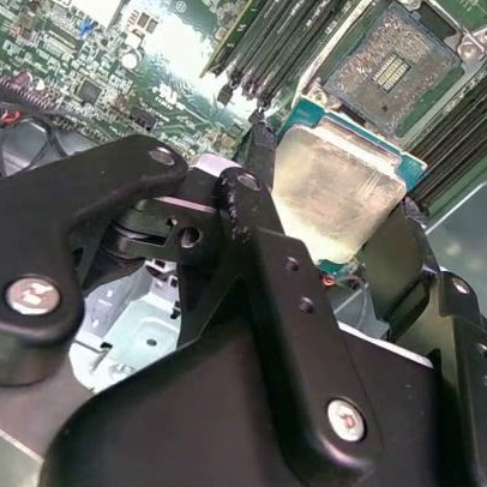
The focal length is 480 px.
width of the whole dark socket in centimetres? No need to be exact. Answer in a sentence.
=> The whole dark socket has a width of 6 cm.
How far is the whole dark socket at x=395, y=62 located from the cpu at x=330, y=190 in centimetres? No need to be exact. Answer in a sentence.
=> The direct distance between the whole dark socket and the cpu works out to 14 cm.
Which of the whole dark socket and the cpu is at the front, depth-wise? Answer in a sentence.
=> Measured from the camera, the closer of the whole dark socket and the cpu is the cpu.
